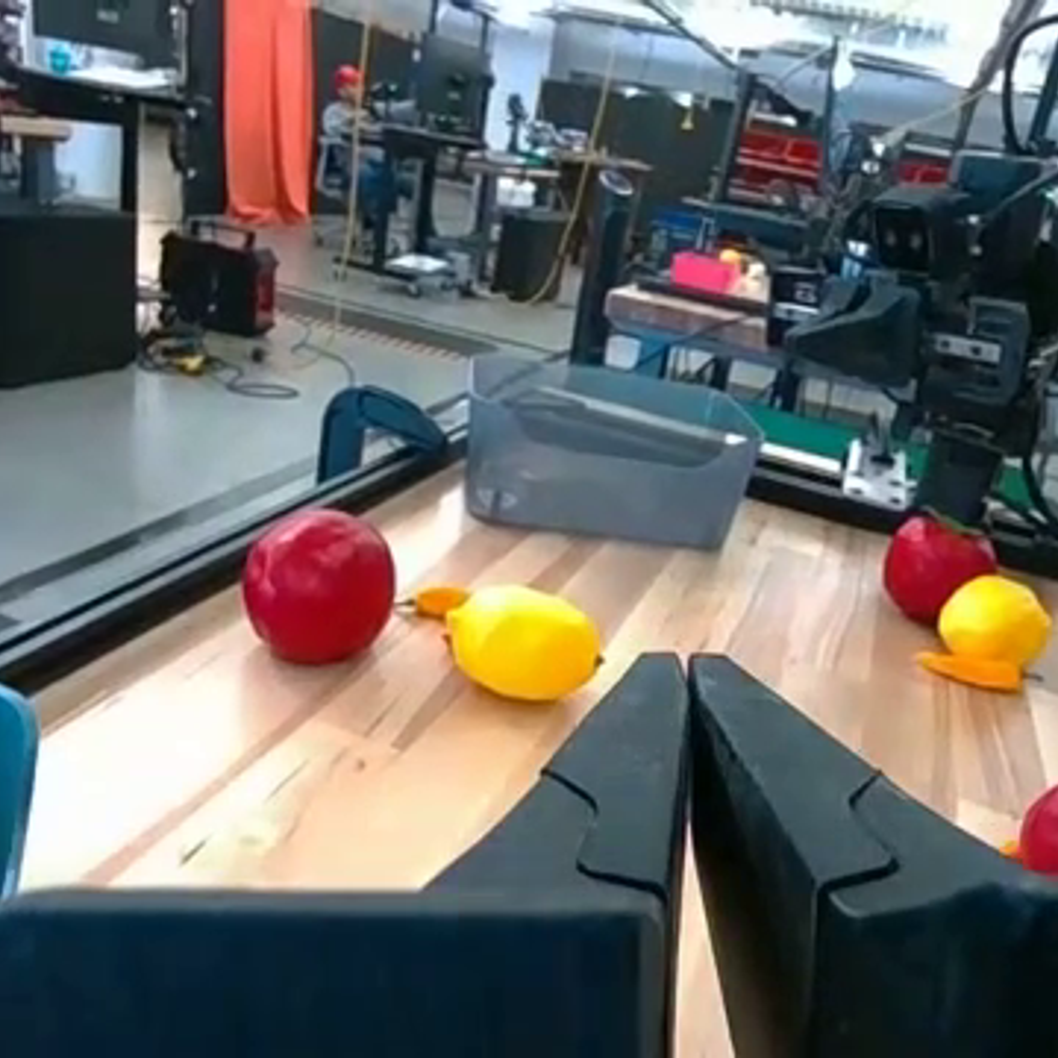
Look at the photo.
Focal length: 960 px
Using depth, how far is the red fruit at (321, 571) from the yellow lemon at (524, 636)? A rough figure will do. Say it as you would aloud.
Nine centimetres

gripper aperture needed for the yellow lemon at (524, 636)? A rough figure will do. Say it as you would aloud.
Seven centimetres

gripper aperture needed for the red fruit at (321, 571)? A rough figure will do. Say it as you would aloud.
Six centimetres

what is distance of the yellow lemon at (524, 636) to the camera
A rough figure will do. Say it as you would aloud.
Forty-one centimetres

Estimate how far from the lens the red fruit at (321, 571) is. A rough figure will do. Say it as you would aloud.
Forty-one centimetres

